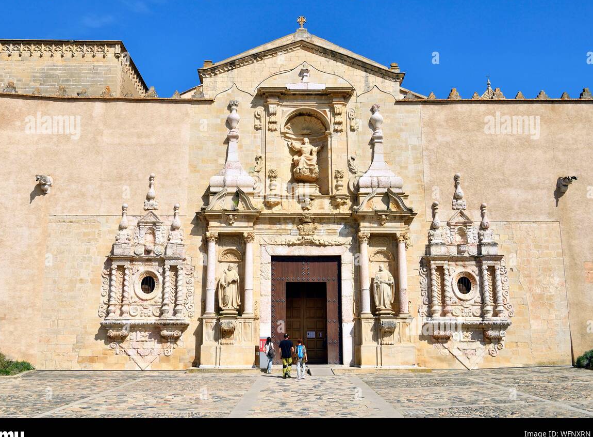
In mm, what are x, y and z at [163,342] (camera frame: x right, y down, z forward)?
(-3664, 3421, 15566)

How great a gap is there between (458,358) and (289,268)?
5.30 metres

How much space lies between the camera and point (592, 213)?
16702 mm

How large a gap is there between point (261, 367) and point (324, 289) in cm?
323

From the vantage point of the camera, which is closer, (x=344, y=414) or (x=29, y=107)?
(x=344, y=414)

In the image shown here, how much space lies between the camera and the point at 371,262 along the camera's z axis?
640 inches

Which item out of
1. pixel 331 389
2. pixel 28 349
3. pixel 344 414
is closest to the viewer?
pixel 344 414

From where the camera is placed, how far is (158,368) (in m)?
15.5

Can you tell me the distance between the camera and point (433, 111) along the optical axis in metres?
17.4

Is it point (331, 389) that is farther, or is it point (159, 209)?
point (159, 209)

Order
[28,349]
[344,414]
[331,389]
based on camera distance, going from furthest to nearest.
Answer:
[28,349] > [331,389] > [344,414]

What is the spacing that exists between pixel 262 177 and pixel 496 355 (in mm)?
8284

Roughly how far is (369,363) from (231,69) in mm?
9676

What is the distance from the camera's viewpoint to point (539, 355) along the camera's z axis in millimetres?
15866

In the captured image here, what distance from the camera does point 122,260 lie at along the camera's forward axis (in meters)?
15.8

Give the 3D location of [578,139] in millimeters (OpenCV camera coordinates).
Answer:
(8439, -2357, 17223)

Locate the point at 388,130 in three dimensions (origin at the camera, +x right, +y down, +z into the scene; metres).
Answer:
(2.78, -2.67, 17.32)

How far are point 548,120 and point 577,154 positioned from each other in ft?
4.36

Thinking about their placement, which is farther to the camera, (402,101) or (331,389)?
(402,101)

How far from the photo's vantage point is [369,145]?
17184 mm

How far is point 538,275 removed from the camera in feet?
53.5

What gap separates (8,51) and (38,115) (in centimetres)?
620

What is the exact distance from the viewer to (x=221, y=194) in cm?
1613
